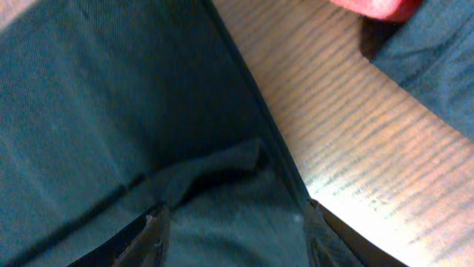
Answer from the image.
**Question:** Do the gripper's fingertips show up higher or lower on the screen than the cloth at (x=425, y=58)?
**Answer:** lower

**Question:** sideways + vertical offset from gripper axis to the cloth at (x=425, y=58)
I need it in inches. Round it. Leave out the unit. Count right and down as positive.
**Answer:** (3, -2)

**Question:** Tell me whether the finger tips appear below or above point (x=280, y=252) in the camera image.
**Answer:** above

